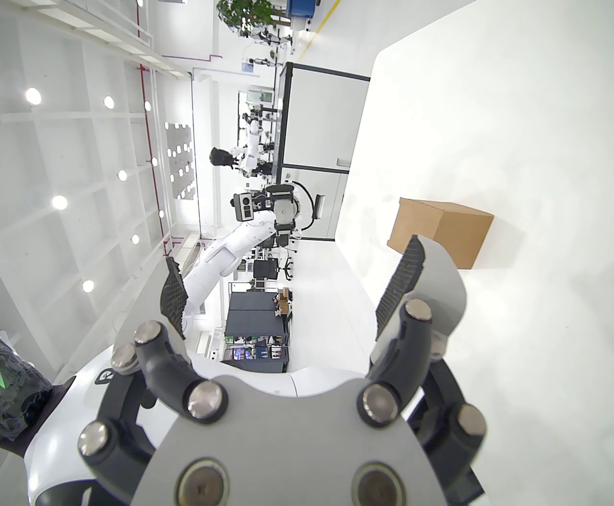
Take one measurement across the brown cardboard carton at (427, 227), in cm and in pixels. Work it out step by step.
Real span: about 12.1 cm
Endpoints: (396, 219), (482, 242)
Span in pixels = sqrt((482 - 396)^2 + (242 - 219)^2) = 89 px
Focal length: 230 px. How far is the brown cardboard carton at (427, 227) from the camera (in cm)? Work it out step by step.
Distance = focal length * real span / span in pixels = 230 * 12.1 / 89 = 31.3 cm
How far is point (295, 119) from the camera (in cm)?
89.9
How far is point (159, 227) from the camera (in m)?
6.868
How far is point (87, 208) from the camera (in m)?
4.731
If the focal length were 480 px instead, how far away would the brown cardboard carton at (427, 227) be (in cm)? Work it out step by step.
Distance = focal length * real span / span in pixels = 480 * 12.1 / 89 = 65.3 cm
